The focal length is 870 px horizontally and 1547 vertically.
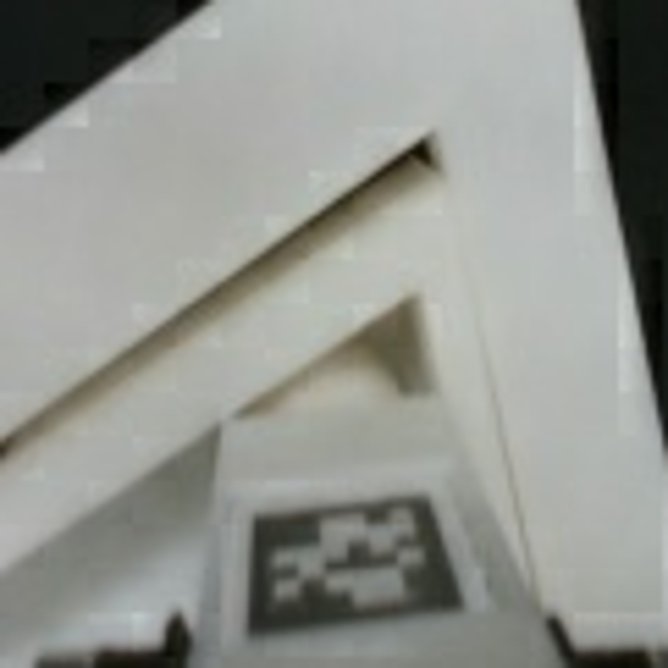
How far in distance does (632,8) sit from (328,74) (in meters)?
0.057

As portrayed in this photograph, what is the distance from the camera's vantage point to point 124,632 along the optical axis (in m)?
0.150

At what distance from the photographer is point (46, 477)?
117 mm

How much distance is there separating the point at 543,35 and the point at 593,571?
0.138ft

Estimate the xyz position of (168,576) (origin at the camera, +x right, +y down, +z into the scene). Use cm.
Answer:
(-2.8, 2.3, 14.9)

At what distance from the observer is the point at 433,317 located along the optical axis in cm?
11.5

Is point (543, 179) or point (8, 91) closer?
point (543, 179)

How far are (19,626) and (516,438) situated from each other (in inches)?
3.40

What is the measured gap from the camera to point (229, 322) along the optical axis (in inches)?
4.52

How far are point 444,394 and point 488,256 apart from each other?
0.012m

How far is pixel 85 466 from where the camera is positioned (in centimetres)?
11.7

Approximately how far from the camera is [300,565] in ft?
0.271

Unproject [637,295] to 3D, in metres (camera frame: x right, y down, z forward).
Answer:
(0.050, -0.004, 0.145)

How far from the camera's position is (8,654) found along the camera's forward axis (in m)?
0.150

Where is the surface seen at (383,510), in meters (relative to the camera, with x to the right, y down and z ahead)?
(0.005, 0.010, 0.087)

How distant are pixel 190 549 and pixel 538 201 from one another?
0.225 feet

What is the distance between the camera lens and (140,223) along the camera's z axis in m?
0.113

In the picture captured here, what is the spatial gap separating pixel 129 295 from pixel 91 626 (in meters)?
0.049

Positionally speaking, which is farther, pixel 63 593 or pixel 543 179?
pixel 63 593

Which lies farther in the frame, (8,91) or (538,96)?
(8,91)

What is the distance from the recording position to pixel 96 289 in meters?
0.115
